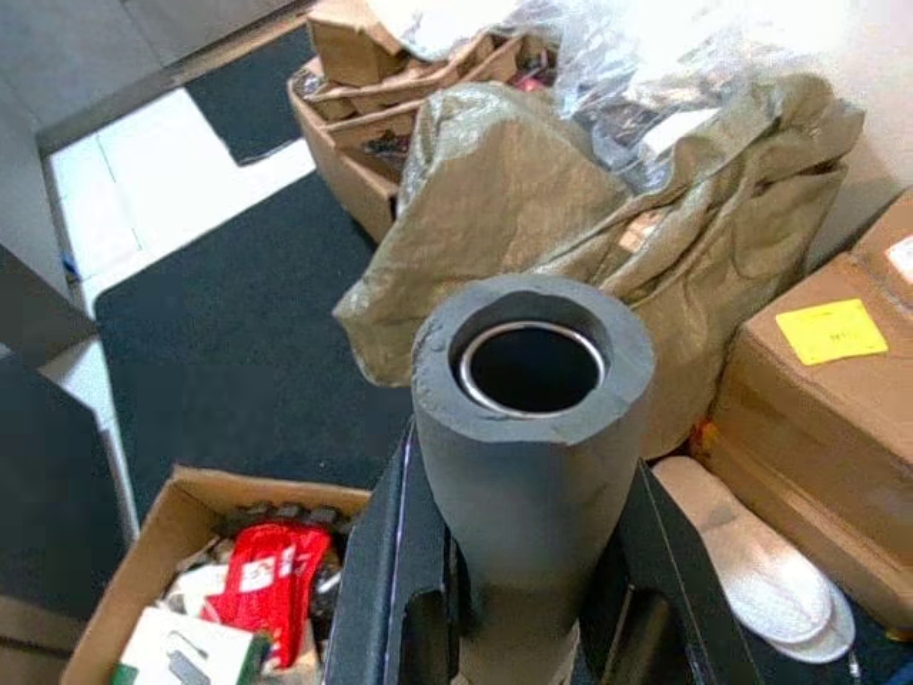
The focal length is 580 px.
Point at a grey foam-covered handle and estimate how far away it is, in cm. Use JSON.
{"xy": [531, 485], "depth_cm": 6.0}
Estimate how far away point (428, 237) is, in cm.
62.9
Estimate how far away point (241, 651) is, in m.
0.673
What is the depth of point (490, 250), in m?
0.660
